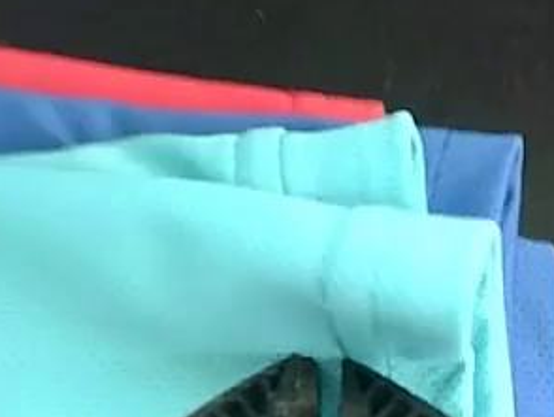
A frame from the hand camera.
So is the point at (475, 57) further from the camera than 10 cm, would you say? yes
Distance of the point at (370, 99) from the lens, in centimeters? 19.6 cm
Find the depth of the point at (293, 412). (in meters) 0.121 m
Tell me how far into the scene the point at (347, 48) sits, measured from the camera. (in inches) 7.8 in
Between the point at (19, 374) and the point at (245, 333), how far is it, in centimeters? 3.7 cm
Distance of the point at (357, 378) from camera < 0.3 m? yes
